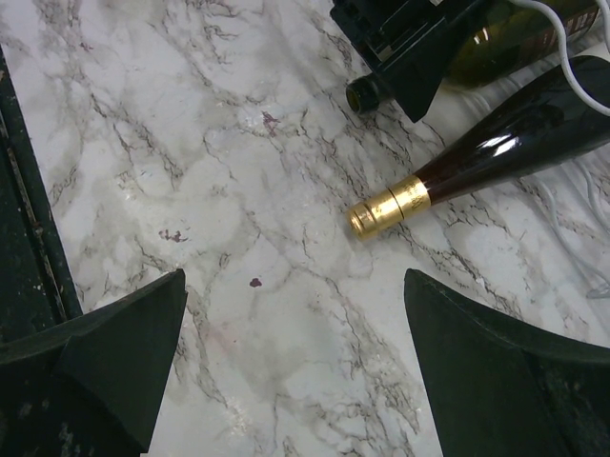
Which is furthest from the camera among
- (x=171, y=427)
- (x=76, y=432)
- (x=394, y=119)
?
(x=394, y=119)

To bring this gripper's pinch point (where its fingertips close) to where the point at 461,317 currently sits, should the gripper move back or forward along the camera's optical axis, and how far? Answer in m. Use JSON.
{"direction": "back", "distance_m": 0.056}

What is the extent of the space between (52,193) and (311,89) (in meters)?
0.253

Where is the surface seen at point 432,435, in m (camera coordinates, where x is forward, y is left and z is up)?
(0.282, -0.095, -0.156)

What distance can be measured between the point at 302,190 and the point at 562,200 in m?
0.230

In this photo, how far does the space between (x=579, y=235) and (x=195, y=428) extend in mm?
356

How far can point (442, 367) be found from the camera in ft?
0.349

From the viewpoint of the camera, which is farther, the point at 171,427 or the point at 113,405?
the point at 171,427

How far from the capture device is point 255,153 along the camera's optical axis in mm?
338

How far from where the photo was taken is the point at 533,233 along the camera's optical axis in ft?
1.050

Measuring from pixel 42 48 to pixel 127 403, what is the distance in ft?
1.346

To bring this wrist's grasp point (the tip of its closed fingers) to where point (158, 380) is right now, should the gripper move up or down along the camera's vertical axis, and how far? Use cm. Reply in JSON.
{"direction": "down", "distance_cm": 2.9}

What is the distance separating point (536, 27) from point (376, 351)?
289mm

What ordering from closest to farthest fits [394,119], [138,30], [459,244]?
[459,244] < [394,119] < [138,30]

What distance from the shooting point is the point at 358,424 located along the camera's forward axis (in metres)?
0.285

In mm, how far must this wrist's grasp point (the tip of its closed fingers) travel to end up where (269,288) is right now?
165

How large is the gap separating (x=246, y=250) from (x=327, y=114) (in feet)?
0.482

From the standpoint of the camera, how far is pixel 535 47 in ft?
0.985

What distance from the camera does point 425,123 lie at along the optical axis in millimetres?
346

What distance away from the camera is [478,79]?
1.003 feet

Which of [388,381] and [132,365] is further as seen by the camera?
[388,381]

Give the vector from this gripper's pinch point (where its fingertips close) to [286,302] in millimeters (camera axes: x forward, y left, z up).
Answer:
(158, 12, -39)

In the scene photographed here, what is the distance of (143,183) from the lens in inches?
13.07

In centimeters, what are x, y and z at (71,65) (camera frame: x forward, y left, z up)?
(36.1, 23.1, 16.3)

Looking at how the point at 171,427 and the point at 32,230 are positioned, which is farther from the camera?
the point at 32,230

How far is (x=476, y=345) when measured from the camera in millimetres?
84

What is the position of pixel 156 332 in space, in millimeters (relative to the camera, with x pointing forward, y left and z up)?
(121, 49, -33)
